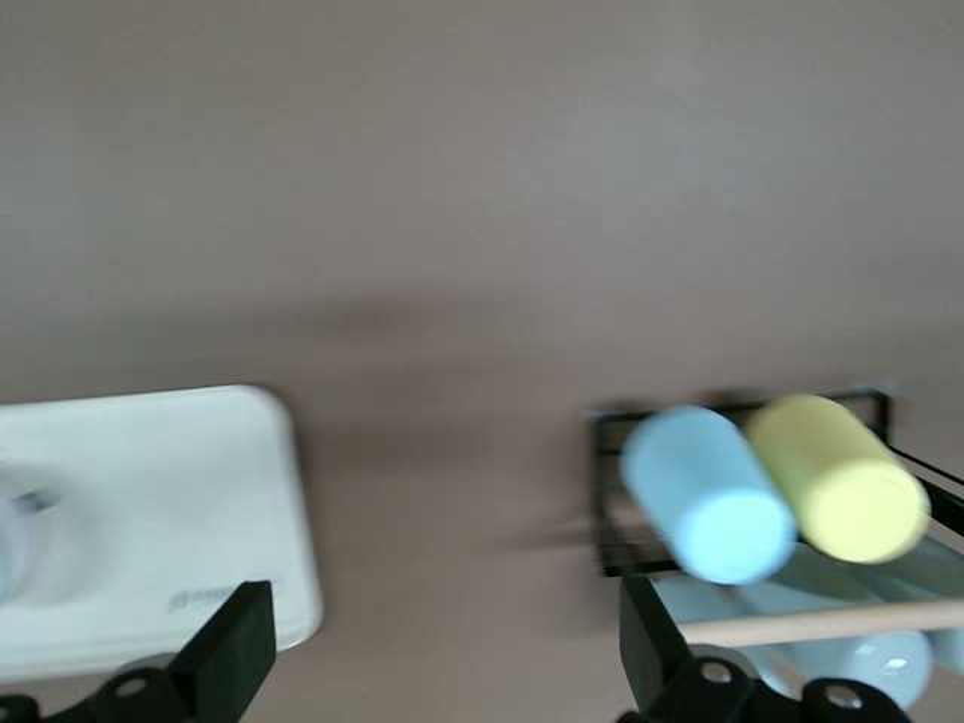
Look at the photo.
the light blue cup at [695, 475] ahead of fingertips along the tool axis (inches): 6.0
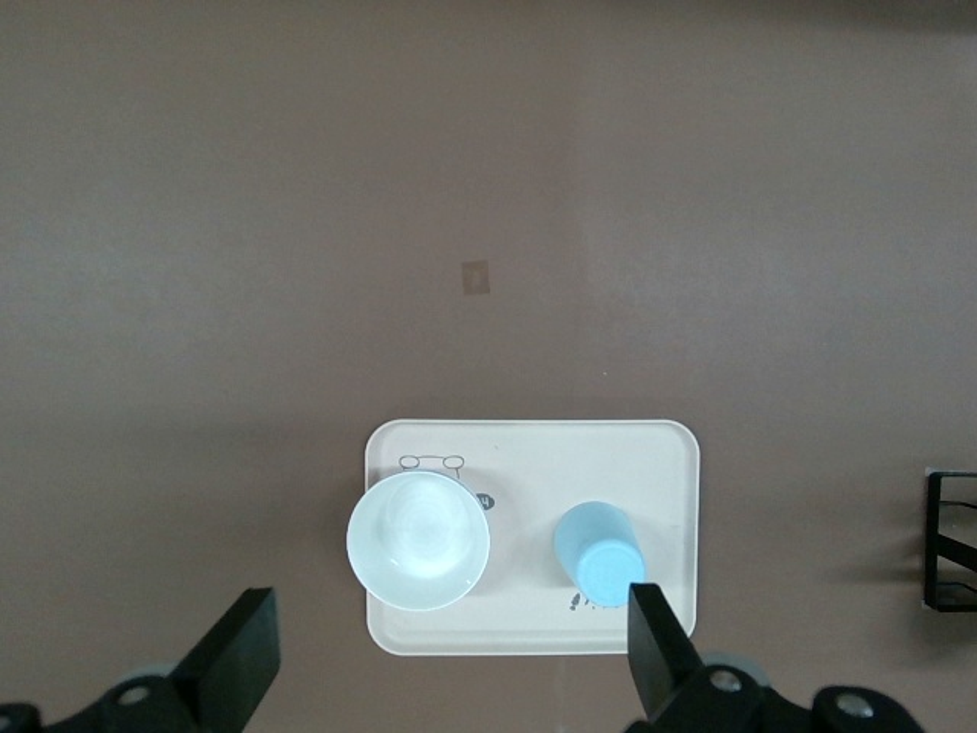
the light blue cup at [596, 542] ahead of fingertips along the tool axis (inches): 11.7
